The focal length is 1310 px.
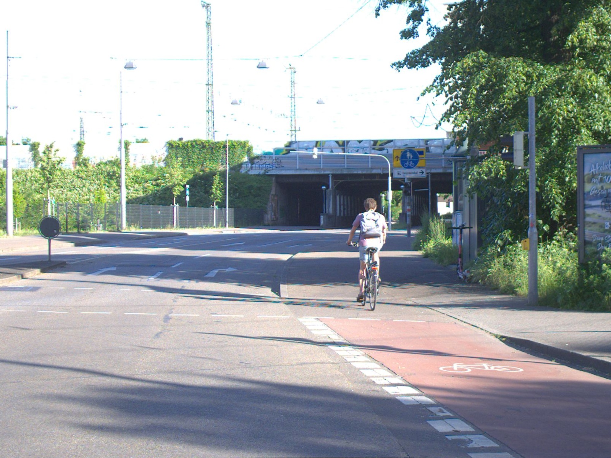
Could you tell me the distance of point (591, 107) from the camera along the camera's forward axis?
24867 millimetres

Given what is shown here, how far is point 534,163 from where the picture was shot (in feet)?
85.3

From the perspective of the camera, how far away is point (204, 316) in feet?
64.8

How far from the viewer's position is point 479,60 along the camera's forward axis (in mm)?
25472

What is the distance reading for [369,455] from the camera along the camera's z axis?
811cm

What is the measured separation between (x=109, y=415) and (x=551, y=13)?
18.7 metres

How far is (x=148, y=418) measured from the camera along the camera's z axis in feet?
31.3

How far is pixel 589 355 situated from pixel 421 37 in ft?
55.7

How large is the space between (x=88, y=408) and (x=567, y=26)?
1957 cm

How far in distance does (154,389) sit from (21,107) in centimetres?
5626

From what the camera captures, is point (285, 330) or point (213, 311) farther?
point (213, 311)

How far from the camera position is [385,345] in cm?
1592

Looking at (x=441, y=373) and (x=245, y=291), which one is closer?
(x=441, y=373)

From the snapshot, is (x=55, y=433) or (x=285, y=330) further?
(x=285, y=330)

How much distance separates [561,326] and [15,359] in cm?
833

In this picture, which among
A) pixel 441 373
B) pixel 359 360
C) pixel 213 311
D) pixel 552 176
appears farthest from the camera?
pixel 552 176

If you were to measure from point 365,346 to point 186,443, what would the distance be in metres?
7.34

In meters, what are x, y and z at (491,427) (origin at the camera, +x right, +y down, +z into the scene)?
(1.32, 1.40, 9.27)

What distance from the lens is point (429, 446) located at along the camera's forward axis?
28.4ft

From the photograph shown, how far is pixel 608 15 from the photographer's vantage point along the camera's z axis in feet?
82.3

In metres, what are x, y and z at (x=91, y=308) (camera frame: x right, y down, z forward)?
(-3.41, 1.27, 20.89)

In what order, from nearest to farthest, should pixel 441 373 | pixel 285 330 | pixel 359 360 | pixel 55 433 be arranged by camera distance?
pixel 55 433, pixel 441 373, pixel 359 360, pixel 285 330

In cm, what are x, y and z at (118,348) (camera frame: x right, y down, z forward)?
(-205, 130, 1433)
